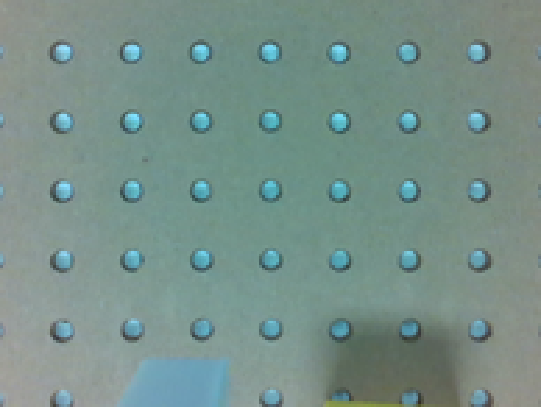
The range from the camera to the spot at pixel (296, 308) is 31.5 centimeters.
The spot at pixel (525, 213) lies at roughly 31.4 centimeters from the camera.
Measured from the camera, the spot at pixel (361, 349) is 31.6 centimeters away.
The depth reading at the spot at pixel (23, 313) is 31.6 centimeters.
